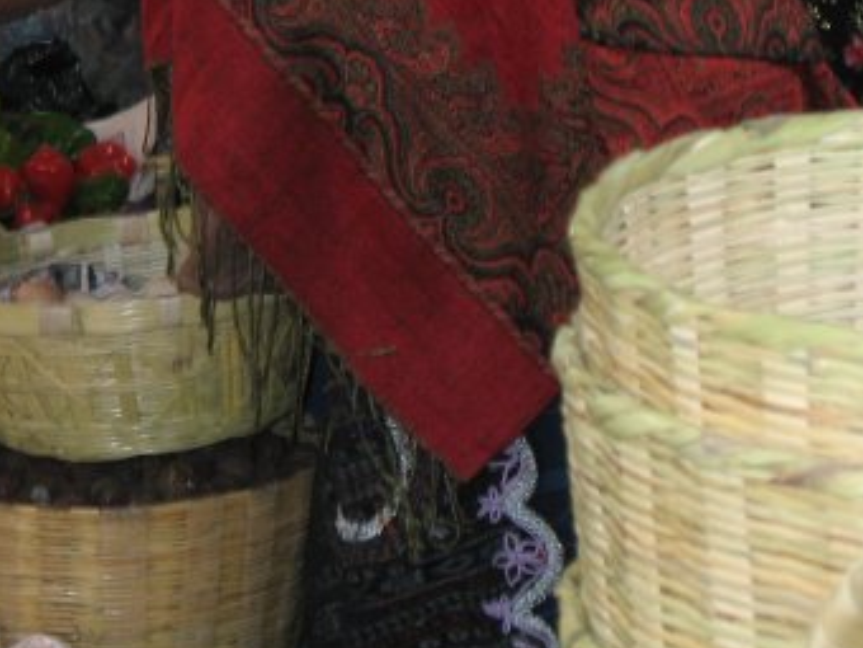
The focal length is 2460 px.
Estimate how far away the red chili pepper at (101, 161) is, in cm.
316.4
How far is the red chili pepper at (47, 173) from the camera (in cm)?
307.4
